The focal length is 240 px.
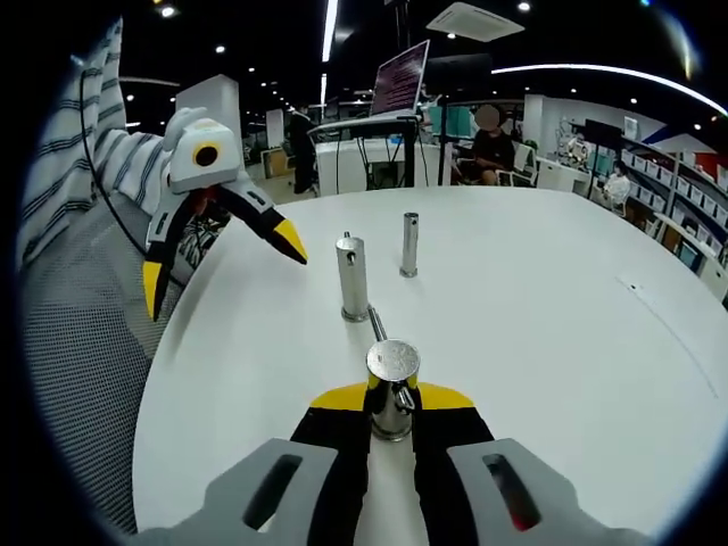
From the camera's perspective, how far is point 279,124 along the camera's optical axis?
4.292 meters

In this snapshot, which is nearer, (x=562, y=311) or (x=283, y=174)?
(x=562, y=311)

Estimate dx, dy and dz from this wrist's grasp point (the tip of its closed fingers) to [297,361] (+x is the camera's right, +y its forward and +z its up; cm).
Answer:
(-6.2, 3.1, 0.4)

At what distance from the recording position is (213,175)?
0.180 meters

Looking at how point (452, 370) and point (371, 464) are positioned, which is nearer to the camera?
point (371, 464)

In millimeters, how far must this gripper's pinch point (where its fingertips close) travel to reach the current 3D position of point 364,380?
23

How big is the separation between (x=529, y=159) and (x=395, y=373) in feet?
11.794

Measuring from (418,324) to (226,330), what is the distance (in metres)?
0.164

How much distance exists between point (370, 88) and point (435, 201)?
5486mm

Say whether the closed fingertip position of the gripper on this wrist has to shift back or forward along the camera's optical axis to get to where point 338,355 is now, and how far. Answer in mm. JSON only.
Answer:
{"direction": "forward", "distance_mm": 36}

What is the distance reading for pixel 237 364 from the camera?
14.9 cm

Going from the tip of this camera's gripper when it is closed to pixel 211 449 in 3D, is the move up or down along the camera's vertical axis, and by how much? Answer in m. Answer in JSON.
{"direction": "down", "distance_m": 0.042}

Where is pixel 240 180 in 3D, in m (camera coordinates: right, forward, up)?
(-0.154, 0.220, 0.110)

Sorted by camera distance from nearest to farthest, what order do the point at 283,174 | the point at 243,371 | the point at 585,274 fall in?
1. the point at 243,371
2. the point at 585,274
3. the point at 283,174

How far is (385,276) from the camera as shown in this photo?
9.46 inches

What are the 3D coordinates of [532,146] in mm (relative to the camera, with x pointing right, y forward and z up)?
(2436, 2840, 2115)

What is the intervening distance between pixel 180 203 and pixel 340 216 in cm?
25.8

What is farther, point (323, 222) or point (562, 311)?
point (323, 222)

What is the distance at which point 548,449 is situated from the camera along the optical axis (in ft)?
0.287

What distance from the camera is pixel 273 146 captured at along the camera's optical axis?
446.1 cm

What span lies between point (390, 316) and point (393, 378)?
0.115m

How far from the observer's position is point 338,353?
0.163m

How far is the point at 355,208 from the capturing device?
420 mm

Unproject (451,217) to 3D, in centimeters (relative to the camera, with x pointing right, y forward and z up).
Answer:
(11.7, 37.5, 10.0)

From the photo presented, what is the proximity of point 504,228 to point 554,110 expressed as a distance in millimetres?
5977

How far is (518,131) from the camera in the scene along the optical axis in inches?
165.56

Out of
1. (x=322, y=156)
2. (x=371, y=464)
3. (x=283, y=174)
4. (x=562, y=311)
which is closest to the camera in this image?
(x=371, y=464)
